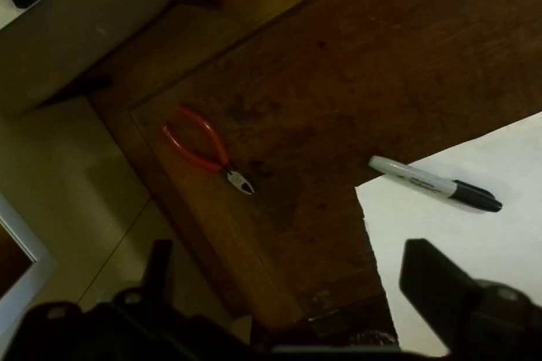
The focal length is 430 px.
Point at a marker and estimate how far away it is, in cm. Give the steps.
Pixel: (434, 183)
Opposite edges: (371, 158), (501, 206)
Apparent span = √((501 − 371)² + (206 − 158)²) = 139 px
True span ≈ 13.7 cm
Distance from the camera = focal length × true span ÷ apparent span = 430 × 13.7 ÷ 139 = 42.4 cm
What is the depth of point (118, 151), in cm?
131.4
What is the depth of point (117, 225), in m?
1.145
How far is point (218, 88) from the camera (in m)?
0.451
